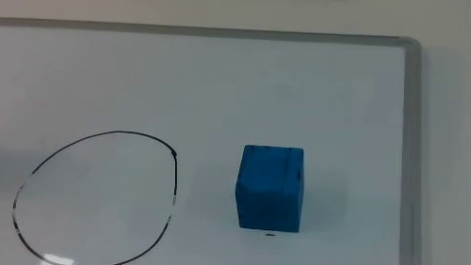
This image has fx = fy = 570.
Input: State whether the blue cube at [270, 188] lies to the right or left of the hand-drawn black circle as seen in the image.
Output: right
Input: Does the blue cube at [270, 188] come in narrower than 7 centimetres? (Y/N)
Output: Y.
